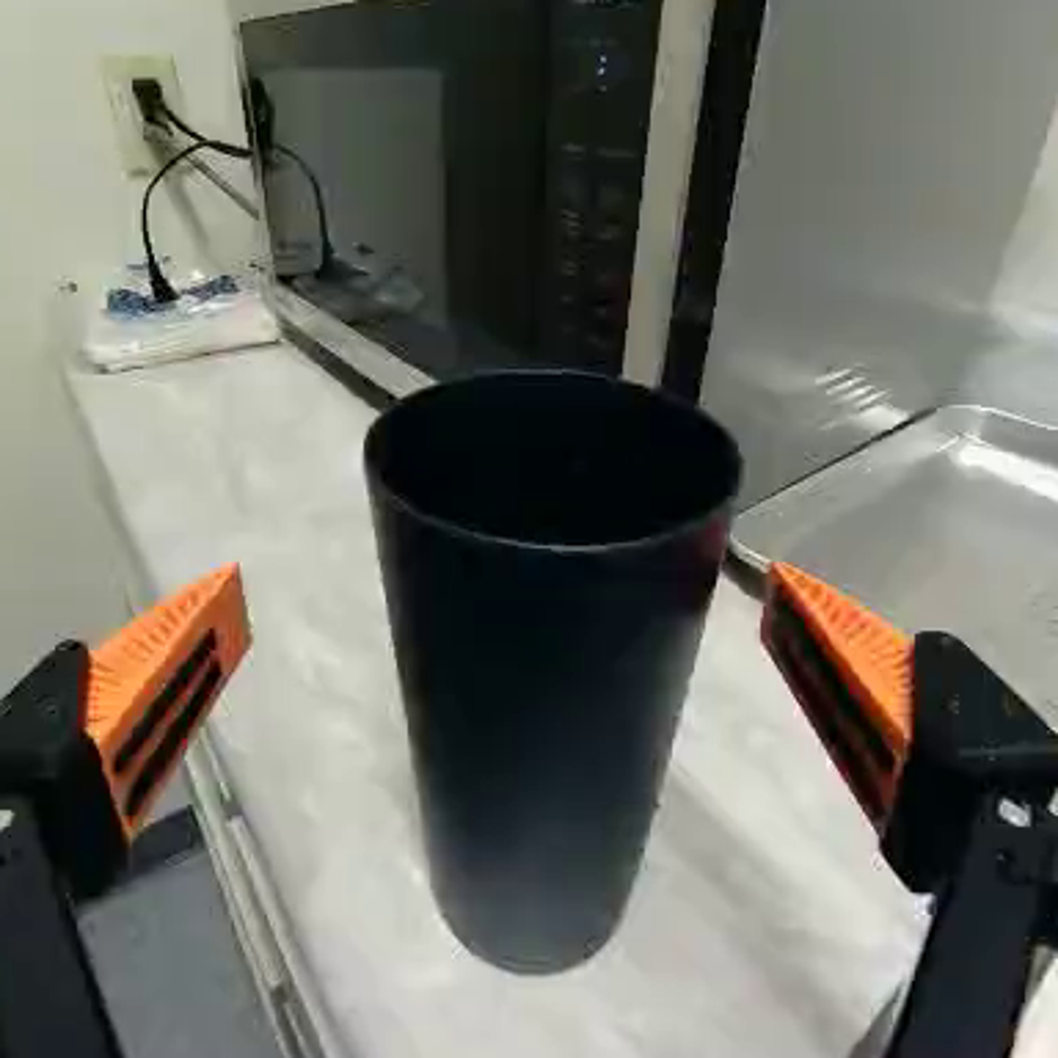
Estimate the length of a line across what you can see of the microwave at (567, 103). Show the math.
True size ≈ 62.7 cm
Endpoints: (229, 1), (1007, 236)
Size in pixels = √((1007 − 229)² + (236 − 1)²) = 813 px
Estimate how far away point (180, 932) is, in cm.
99.4
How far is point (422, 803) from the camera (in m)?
0.188
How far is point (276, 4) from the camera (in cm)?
49.1
